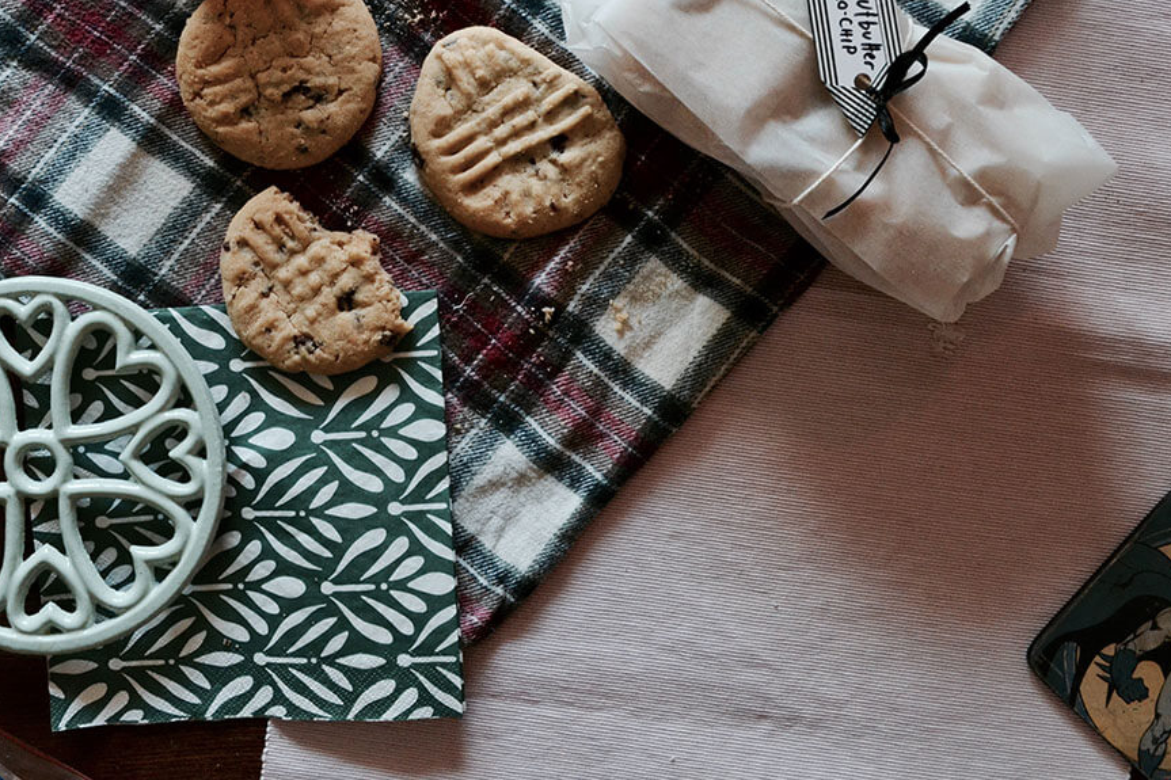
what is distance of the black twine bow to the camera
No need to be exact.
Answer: It's about 61 centimeters away.
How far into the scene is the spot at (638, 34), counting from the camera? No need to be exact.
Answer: Maybe 62 centimeters.
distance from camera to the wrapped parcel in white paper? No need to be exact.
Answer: I'd say 62 centimeters.
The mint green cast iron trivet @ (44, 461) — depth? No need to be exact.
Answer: Its depth is about 67 centimeters.
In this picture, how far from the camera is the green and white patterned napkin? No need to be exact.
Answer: Roughly 66 centimeters.
